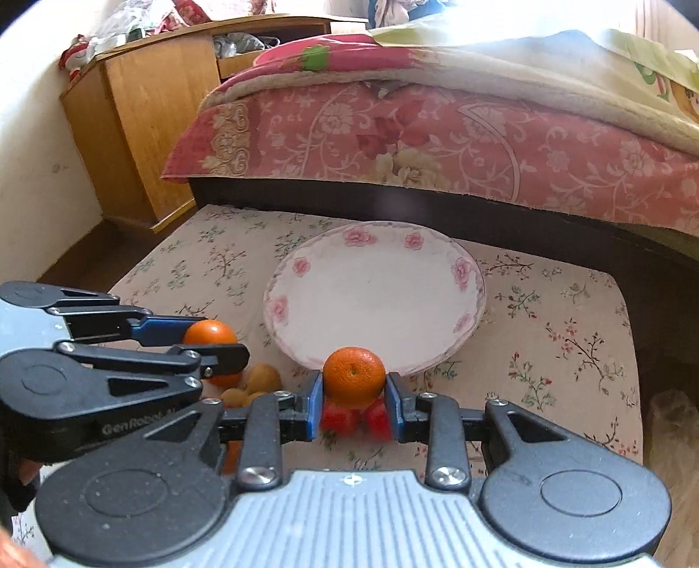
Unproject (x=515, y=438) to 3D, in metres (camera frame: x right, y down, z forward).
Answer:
(0.039, 0.032, 0.067)

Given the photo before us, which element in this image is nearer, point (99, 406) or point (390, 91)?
point (99, 406)

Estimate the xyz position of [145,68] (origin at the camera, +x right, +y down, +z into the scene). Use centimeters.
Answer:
(-51.3, -58.7, 52.9)

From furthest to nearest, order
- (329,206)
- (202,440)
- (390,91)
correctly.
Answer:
1. (329,206)
2. (390,91)
3. (202,440)

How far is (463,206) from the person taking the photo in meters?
0.32

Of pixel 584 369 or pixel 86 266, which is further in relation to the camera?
pixel 86 266

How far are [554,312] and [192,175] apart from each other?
497 mm

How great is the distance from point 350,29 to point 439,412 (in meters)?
1.70

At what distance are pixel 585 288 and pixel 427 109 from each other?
240 millimetres

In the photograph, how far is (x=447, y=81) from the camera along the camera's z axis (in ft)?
0.85

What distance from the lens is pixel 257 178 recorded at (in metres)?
0.40

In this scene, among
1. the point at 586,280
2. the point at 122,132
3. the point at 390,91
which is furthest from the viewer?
the point at 122,132

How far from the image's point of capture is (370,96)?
0.30 meters

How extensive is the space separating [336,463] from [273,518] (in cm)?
16.7

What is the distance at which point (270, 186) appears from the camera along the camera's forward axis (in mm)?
410

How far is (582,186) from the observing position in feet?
0.79

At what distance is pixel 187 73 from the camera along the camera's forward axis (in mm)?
645

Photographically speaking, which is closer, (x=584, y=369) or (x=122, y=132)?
(x=584, y=369)

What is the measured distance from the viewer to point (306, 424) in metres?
0.10

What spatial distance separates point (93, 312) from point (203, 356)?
6.8cm

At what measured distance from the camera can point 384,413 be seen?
0.20 metres

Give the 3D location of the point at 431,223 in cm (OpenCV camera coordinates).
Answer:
(8.9, -8.8, 34.7)

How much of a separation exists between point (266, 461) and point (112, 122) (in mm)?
902
